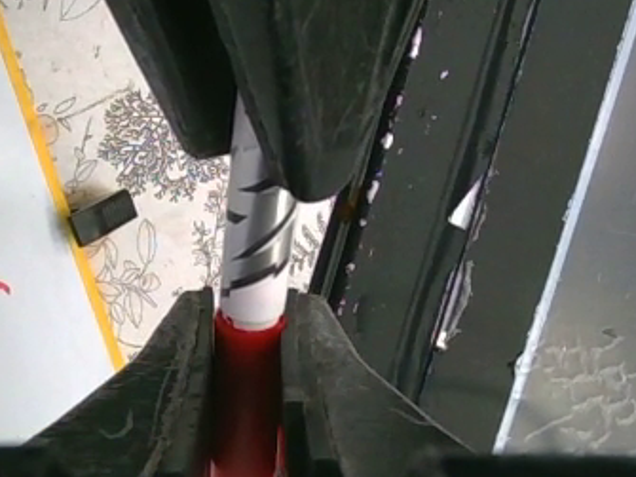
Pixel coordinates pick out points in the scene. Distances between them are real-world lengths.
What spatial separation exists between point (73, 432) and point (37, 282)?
0.768ft

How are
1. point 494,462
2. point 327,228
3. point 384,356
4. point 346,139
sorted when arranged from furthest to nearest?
point 384,356 → point 327,228 → point 346,139 → point 494,462

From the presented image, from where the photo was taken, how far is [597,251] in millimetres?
468

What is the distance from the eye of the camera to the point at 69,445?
0.076 metres

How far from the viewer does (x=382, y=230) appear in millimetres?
409

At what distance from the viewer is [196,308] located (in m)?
0.125

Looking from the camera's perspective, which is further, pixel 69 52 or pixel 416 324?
pixel 416 324

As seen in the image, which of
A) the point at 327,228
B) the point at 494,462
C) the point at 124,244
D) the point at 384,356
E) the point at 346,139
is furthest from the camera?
the point at 384,356

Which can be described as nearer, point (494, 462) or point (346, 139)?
point (494, 462)

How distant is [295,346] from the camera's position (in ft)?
0.364

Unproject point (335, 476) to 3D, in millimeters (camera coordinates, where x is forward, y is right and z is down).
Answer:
(68, 1, 20)

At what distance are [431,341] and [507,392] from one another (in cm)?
6.2

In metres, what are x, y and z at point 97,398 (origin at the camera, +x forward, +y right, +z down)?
(0.091, -0.025, 0.018)

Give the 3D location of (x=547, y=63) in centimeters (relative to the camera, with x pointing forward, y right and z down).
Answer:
(42.3, 11.7, -9.0)

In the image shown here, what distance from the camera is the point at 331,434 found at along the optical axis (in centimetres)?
8.2

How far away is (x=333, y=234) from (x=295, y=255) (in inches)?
0.86

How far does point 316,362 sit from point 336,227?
295 mm

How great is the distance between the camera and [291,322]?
12.2cm

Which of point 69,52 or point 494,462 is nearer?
point 494,462

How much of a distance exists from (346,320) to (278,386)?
0.290m

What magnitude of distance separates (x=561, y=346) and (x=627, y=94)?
14.5 cm

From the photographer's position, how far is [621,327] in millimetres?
490

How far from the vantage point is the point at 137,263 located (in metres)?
0.361
